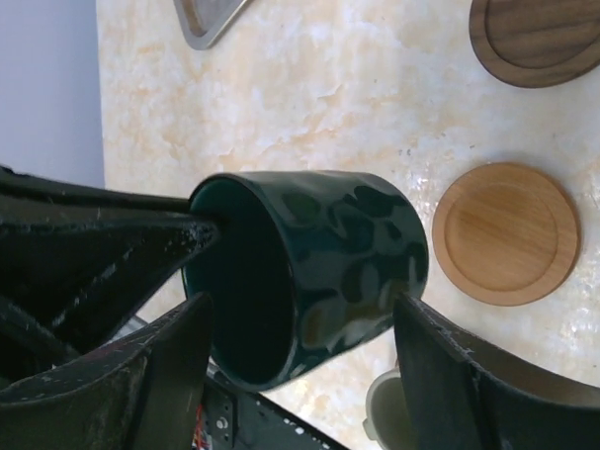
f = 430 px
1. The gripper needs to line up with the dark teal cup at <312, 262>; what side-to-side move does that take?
Approximately 0.3 centimeters right.
